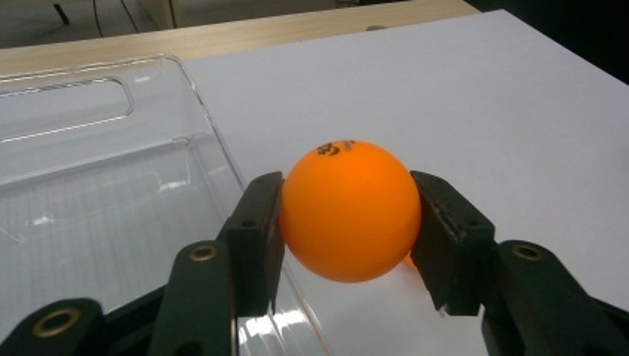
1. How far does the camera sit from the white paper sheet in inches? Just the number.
13.8
